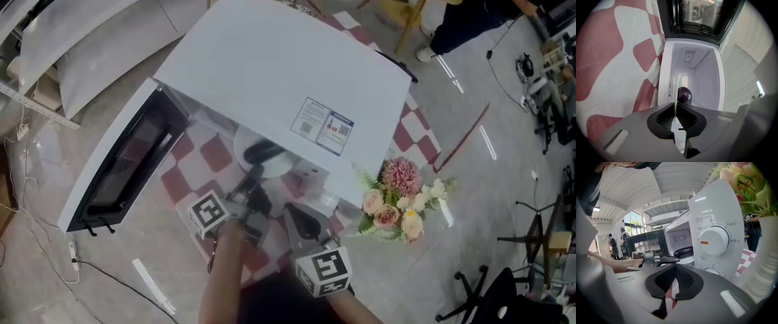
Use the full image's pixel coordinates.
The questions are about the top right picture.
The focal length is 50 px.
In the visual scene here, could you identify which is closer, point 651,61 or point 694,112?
point 694,112

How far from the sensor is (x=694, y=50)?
0.706 feet

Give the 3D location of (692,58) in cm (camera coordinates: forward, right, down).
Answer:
(30.4, 10.8, -13.8)

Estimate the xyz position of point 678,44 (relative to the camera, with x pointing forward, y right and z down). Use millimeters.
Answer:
(165, 10, -136)

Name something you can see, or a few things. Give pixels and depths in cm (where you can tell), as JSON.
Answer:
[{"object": "white plate", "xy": [677, 88]}, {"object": "dark purple food", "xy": [684, 95], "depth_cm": 11.0}]

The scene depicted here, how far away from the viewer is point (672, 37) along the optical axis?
0.144 meters

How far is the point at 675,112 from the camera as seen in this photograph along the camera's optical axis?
0.323 ft

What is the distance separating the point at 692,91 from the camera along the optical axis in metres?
0.364

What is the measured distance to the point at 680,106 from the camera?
3.57 inches

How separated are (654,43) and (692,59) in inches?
10.50

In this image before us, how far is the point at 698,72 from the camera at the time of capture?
0.325 m

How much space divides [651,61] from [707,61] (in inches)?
9.67

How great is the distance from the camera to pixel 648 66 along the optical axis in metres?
0.107

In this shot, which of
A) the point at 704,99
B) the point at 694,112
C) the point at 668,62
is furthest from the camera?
the point at 704,99

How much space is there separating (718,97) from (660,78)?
0.664 feet

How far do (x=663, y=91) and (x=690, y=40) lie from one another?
8.10 inches

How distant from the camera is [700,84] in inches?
10.85

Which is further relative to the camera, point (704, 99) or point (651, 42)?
point (704, 99)
